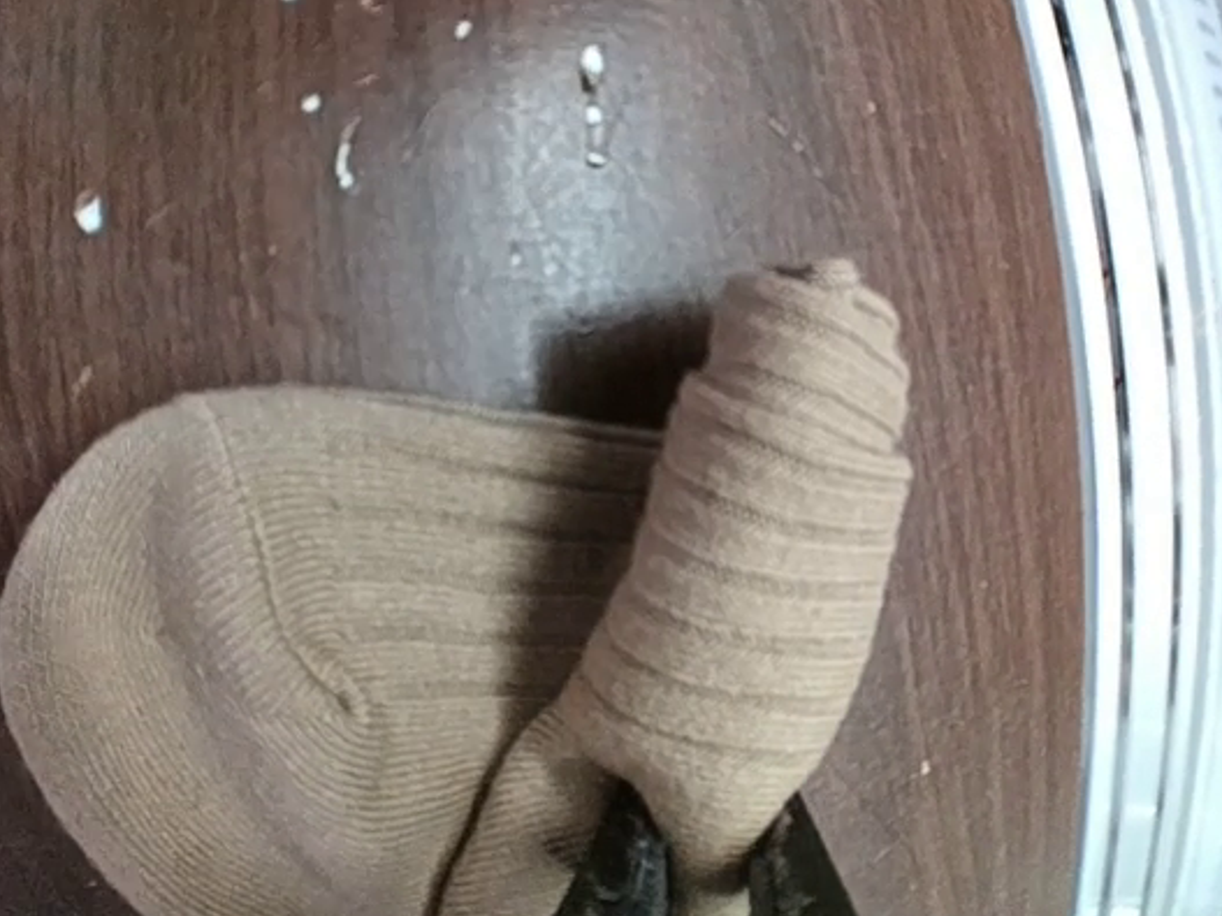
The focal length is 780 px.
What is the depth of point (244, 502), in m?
0.072
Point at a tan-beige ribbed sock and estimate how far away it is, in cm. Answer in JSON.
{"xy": [710, 687], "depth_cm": 7.4}
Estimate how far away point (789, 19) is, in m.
0.113
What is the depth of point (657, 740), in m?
0.074
